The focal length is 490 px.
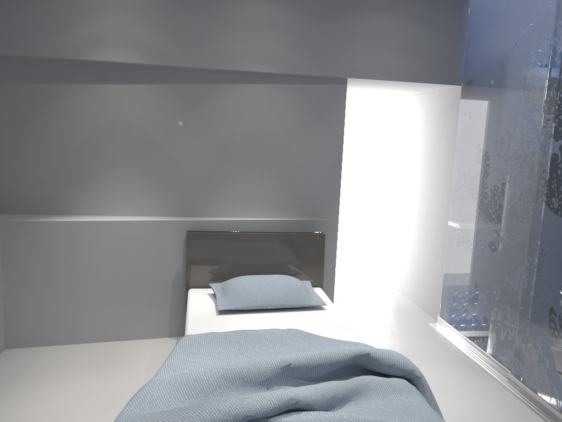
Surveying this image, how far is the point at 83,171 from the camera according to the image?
354 cm

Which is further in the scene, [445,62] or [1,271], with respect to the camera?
[445,62]

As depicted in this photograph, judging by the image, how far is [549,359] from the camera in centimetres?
283

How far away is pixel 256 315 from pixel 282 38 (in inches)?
78.4

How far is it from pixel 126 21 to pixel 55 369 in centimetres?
236

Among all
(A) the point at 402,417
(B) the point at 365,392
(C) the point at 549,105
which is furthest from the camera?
(C) the point at 549,105

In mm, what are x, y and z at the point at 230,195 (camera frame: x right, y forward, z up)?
(-390, 3738, 120)

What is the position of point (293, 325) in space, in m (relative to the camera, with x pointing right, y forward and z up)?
(0.08, 2.91, -0.68)

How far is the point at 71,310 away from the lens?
11.3 ft

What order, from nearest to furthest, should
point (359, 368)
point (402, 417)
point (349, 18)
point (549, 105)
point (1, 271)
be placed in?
point (402, 417) → point (359, 368) → point (549, 105) → point (1, 271) → point (349, 18)

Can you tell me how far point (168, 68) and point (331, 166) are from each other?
142 centimetres

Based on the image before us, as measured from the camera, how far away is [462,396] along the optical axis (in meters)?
3.01

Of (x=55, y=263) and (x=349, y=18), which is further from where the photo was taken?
(x=349, y=18)

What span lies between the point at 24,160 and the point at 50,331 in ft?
4.00

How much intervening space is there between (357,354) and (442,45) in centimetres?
270

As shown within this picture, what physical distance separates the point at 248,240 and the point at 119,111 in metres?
1.32

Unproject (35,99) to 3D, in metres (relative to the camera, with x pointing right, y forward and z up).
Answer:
(-1.72, 3.41, 0.78)

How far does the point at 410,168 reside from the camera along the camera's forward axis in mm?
4849

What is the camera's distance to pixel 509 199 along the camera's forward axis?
3.26 metres

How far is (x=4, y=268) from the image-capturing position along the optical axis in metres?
3.29

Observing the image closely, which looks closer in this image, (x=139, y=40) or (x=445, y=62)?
(x=139, y=40)

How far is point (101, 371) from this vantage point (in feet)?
10.3

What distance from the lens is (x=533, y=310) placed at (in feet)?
9.73
